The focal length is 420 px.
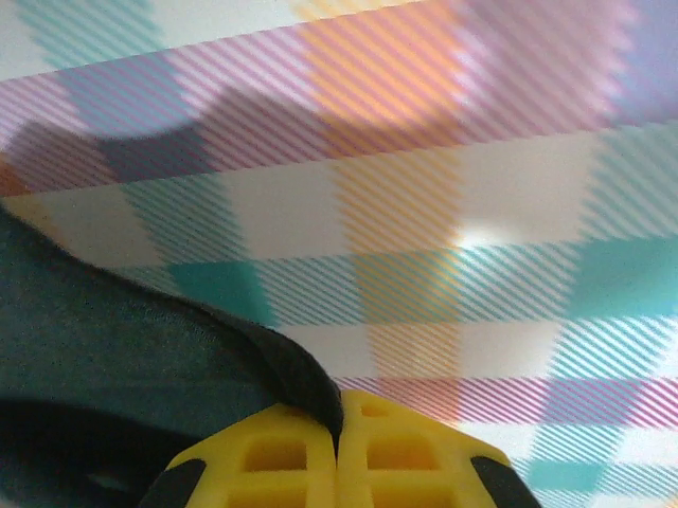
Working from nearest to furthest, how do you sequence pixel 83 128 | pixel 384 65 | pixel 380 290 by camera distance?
pixel 384 65
pixel 83 128
pixel 380 290

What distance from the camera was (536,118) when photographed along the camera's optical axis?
25.4 centimetres

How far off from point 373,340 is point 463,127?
227 mm

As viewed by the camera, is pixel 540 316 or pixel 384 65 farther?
pixel 540 316

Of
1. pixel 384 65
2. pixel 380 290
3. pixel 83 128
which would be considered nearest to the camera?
pixel 384 65

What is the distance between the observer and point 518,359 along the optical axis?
40.0 cm

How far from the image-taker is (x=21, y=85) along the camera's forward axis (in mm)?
288

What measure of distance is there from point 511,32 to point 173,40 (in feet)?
0.65

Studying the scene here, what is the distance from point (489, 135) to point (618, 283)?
170mm

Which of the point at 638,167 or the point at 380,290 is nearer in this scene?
the point at 638,167

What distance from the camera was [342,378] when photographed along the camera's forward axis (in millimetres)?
461

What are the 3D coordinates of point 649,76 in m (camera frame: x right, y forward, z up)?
(0.178, 0.231, 0.100)

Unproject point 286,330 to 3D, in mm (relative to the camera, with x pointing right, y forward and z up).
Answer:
(-47, 423, -76)

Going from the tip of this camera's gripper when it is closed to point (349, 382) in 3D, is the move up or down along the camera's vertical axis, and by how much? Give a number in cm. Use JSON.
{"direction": "down", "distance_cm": 10.7}

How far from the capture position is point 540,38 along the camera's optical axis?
0.23 metres

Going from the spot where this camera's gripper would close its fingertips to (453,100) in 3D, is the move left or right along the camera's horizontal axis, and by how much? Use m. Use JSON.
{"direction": "right", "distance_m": 0.074}

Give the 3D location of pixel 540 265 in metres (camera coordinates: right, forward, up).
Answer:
(0.163, 0.324, -0.008)

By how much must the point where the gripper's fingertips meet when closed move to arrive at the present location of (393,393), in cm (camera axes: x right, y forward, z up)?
(6.7, 37.5, -12.0)

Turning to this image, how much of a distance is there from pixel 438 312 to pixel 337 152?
17.6cm

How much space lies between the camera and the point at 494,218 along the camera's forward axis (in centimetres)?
30.4

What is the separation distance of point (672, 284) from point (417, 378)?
239 mm

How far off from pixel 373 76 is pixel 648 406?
0.43 metres

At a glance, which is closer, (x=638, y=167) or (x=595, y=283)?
(x=638, y=167)

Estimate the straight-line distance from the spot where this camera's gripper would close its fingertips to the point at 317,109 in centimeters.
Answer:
22.0

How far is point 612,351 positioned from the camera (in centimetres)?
37.4

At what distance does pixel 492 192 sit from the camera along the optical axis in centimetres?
29.0

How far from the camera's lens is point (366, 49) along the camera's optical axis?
243 mm
